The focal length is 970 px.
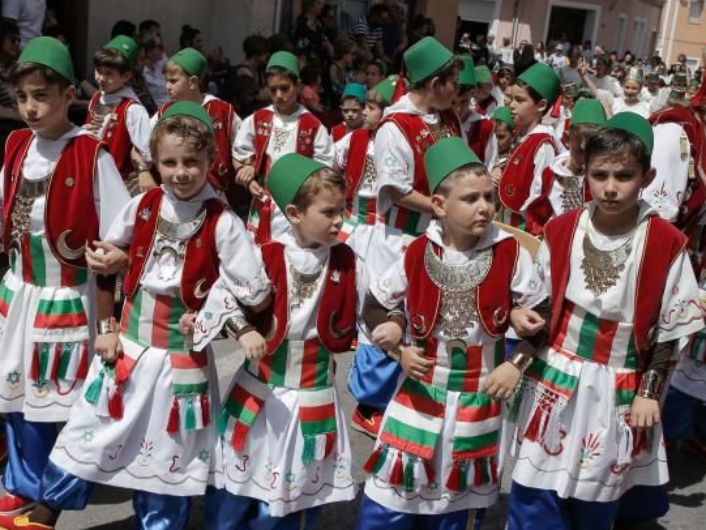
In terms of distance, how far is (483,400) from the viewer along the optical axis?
11.5 ft

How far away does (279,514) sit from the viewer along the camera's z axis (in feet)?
11.6

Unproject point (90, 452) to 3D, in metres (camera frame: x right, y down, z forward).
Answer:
(-0.96, 0.68, 3.58)

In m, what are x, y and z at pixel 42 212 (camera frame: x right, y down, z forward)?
(-1.22, -0.21, 3.83)

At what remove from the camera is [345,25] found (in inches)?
637

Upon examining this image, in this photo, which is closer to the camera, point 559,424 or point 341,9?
point 559,424

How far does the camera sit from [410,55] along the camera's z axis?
553 cm

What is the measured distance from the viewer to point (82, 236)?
3836 mm

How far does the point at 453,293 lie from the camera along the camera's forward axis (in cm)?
341

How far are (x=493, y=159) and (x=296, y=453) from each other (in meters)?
3.99

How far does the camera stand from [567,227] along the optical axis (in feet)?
11.6

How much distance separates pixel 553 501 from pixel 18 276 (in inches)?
88.9

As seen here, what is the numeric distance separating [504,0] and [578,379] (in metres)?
35.9

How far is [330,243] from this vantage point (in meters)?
3.55

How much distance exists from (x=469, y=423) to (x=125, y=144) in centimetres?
355

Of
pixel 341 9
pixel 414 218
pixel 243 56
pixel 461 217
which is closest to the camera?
pixel 461 217

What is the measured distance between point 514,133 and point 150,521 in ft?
12.6

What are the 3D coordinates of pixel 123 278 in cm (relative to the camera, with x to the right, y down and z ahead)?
(-88, 5, 376)

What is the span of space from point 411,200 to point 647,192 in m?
1.45

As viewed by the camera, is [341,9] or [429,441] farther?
[341,9]

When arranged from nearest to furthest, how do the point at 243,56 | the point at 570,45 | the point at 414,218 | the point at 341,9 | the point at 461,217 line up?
1. the point at 461,217
2. the point at 414,218
3. the point at 243,56
4. the point at 341,9
5. the point at 570,45

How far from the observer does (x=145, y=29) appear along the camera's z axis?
413 inches

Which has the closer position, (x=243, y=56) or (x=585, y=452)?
(x=585, y=452)
